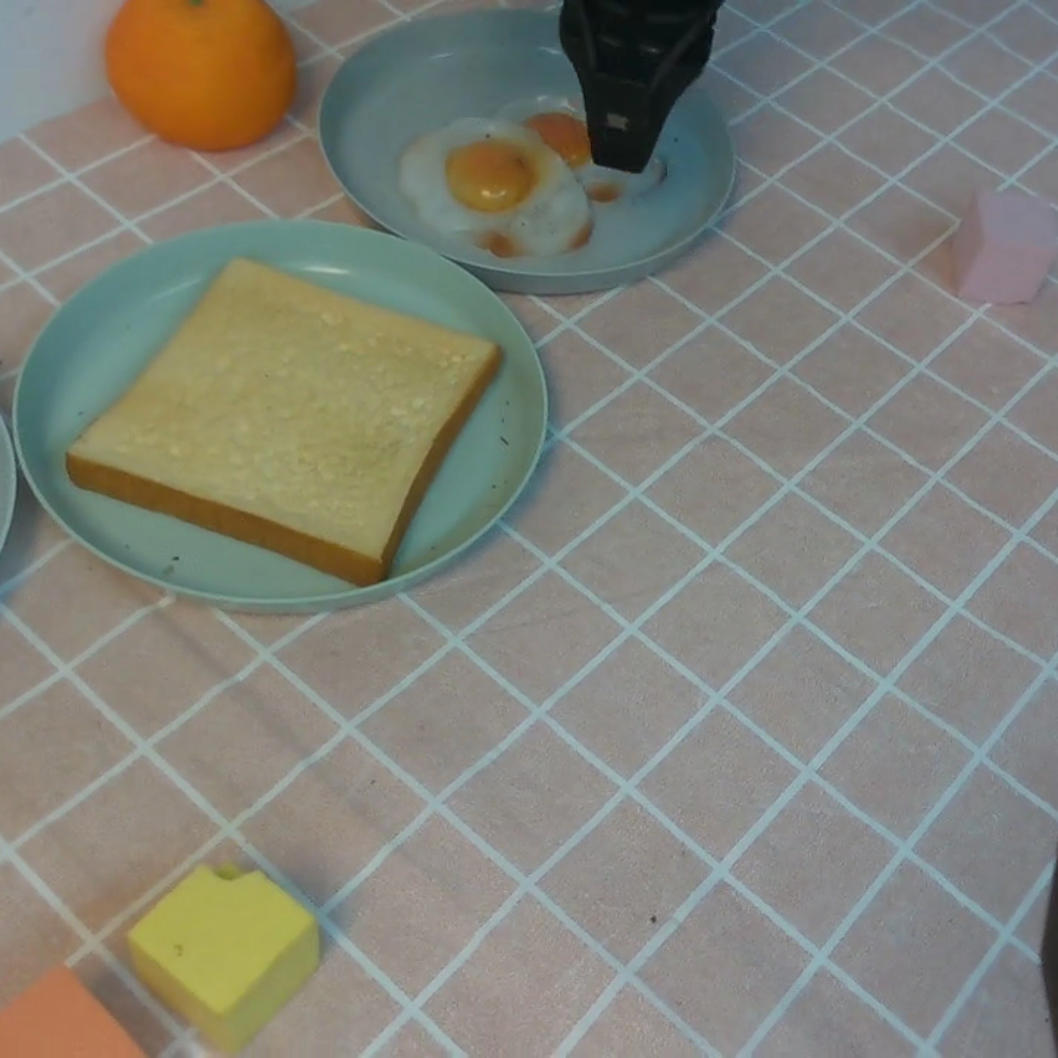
1. With x increasing rightward in the image, would sorting the list [the orange yolk at 485,166, the pink cube at 1001,244] by descending x leave it unchanged?
No
2. Viewing this image upside down (turned, not mirrored), which side of the orange yolk at 485,166 is the pink cube at 1001,244 on, right or left?
Left
